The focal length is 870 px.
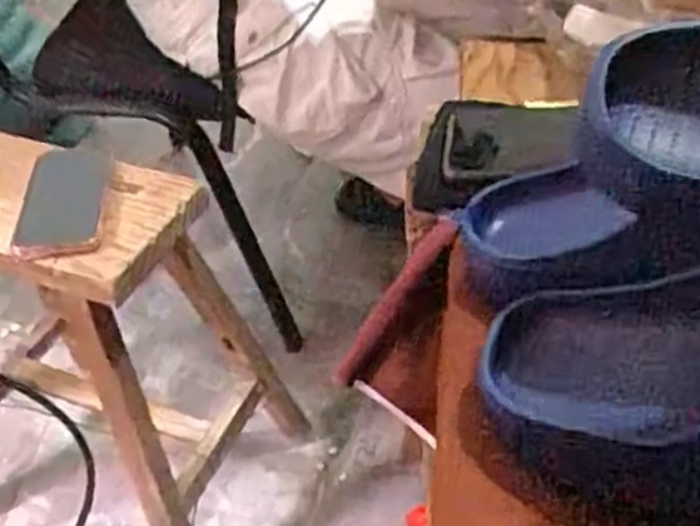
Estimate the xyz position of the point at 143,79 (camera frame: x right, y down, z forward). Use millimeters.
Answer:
(-305, -271, 1285)

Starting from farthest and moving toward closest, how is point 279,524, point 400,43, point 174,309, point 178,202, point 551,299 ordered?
point 174,309, point 279,524, point 400,43, point 178,202, point 551,299

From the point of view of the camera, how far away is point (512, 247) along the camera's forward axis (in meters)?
0.495

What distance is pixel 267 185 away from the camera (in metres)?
1.799

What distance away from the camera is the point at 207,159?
1.316 meters

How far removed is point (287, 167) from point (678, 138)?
1.457 meters

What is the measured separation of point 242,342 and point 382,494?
0.968 ft

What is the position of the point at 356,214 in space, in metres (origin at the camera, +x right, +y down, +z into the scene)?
(0.012, -0.097, 1.753)

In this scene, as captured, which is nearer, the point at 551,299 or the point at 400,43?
the point at 551,299

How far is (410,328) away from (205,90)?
68.4cm

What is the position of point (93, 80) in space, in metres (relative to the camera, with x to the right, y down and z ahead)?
(-0.407, -0.289, 1.381)

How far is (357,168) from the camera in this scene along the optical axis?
1186 millimetres

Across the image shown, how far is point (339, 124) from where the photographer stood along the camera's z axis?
1.091 metres

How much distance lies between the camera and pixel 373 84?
106.5 centimetres

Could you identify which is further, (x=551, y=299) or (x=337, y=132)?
(x=337, y=132)

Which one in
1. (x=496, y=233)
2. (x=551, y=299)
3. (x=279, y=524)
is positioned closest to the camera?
(x=551, y=299)

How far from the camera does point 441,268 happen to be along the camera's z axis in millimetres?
586

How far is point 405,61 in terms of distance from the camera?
1044mm

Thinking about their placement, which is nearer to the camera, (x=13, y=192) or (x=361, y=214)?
(x=13, y=192)

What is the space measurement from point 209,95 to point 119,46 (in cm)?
22.8

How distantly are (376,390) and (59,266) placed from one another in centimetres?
34.1

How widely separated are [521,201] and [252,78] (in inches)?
26.19

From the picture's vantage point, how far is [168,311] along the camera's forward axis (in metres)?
1.555
